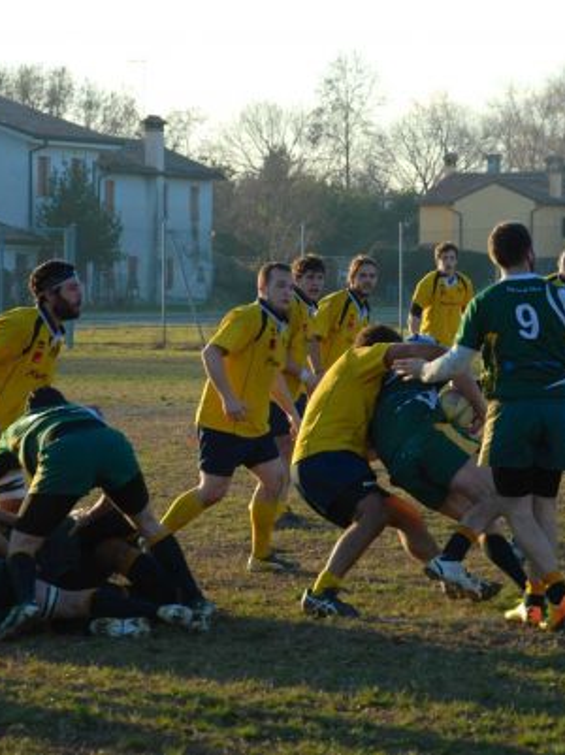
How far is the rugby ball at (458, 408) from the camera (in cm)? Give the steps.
Edges: (441, 391), (471, 427)
Physical size ≈ 27.0 cm
Size in pixels = √((471 - 441)² + (427 - 391)²) = 47 px
Focal length ≈ 2470 px
Distance = focal length · physical size / size in pixels = 2470 · 27.0 / 47 = 1418.9 cm
